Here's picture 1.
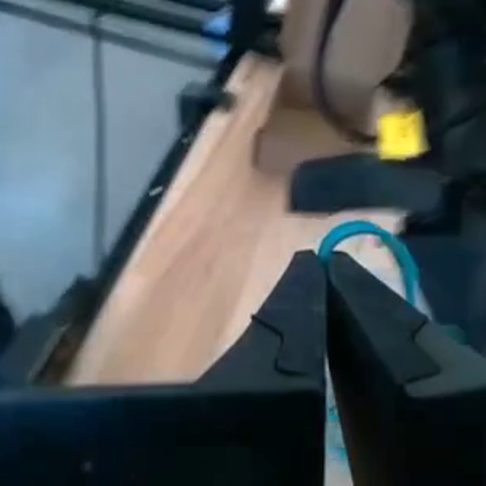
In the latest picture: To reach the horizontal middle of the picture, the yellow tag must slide left.
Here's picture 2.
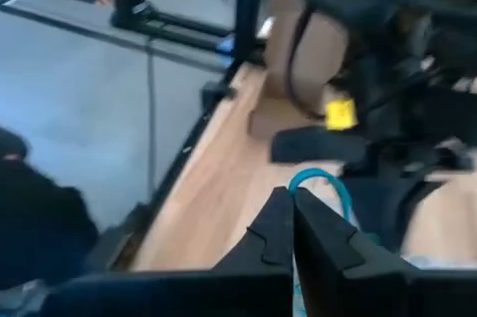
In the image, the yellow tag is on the right.
